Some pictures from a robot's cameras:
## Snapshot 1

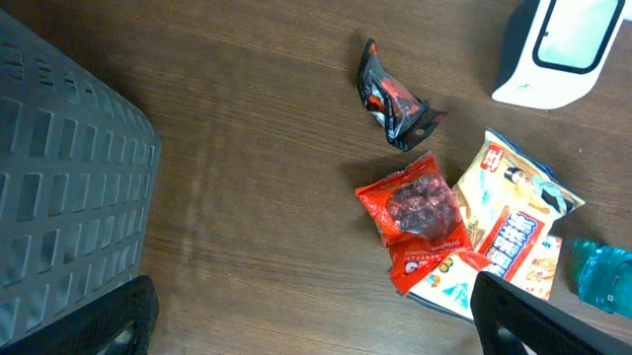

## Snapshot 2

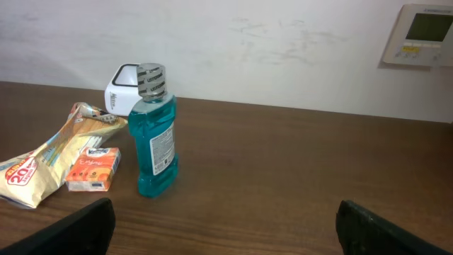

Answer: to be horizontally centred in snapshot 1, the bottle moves left.
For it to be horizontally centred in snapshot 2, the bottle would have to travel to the right.
